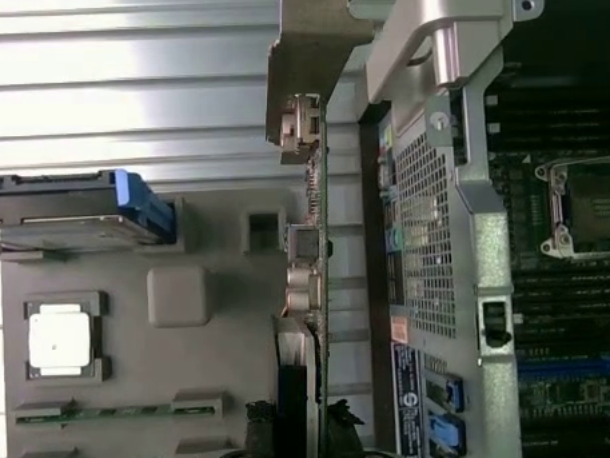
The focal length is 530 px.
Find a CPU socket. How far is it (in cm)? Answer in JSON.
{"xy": [603, 199], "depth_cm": 38.7}
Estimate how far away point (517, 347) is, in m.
0.38
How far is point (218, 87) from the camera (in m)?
0.40
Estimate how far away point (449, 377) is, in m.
0.27
